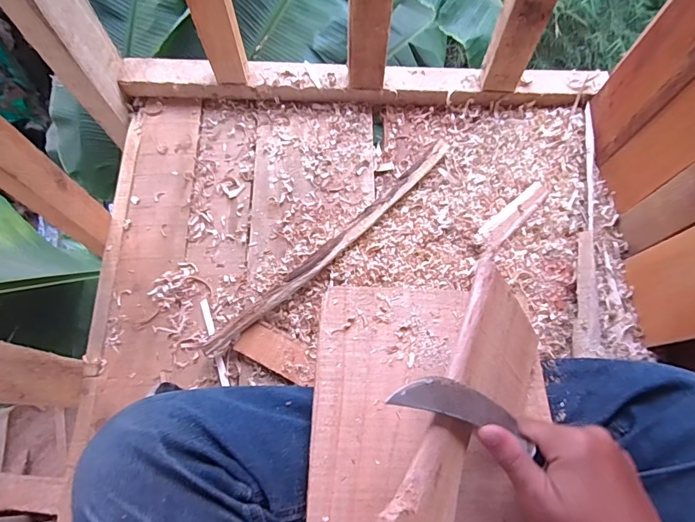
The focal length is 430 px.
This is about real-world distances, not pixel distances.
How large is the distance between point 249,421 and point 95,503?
112 millimetres

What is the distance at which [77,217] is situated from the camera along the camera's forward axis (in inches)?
20.69

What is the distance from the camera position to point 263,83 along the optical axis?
2.063 feet

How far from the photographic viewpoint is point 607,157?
59.6 cm

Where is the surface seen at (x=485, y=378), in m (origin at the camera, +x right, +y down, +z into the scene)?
(0.098, 0.083, 0.305)

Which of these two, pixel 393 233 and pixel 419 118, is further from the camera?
pixel 419 118

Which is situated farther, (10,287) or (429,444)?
(10,287)

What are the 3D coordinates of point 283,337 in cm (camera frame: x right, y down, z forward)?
(-8.0, 9.5, 54.1)

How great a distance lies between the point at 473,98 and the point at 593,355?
400 millimetres

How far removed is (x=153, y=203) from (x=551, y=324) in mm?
559

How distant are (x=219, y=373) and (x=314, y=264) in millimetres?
180

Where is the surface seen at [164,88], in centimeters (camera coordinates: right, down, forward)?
(-27.1, -25.6, 63.3)

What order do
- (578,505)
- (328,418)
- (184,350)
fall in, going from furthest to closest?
(184,350), (328,418), (578,505)

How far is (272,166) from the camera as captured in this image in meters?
0.630

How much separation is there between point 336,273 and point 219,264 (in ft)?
0.527

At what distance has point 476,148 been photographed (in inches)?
25.12

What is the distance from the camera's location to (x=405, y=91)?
64.2 centimetres

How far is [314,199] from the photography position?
61.6 centimetres

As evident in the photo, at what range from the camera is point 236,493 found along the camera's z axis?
308 mm

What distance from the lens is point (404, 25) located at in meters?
1.903

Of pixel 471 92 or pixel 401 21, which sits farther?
pixel 401 21

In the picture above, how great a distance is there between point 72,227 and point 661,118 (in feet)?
2.372

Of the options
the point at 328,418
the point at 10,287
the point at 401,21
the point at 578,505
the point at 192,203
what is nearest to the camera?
the point at 578,505
